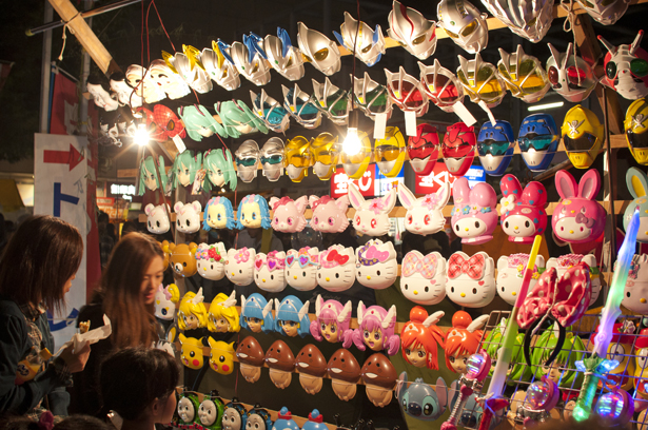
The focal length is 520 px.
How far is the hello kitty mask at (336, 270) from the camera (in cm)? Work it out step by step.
Edges: (336, 244), (336, 292)
Actual size ≈ 24.2 cm
Size in the image = 292 − 244 = 48 px
Depth = focal length × actual size ÷ size in the image = 520 × 24.2 ÷ 48 = 262.2 cm
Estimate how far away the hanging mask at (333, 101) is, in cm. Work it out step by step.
Edges: (312, 79), (347, 124)
Actual size ≈ 28.6 cm
Size in the image = √((347 − 312)² + (124 − 79)²) = 57 px
Depth = focal length × actual size ÷ size in the image = 520 × 28.6 ÷ 57 = 260.9 cm
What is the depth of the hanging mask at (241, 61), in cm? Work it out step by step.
Edges: (218, 38), (263, 85)
Actual size ≈ 34.9 cm
Size in the image = √((263 − 218)² + (85 − 38)²) = 65 px
Depth = focal length × actual size ÷ size in the image = 520 × 34.9 ÷ 65 = 279.2 cm
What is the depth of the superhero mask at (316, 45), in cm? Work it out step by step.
Edges: (297, 34), (341, 65)
Actual size ≈ 26.3 cm
Size in the image = √((341 − 297)² + (65 − 34)²) = 54 px
Depth = focal length × actual size ÷ size in the image = 520 × 26.3 ÷ 54 = 253.3 cm
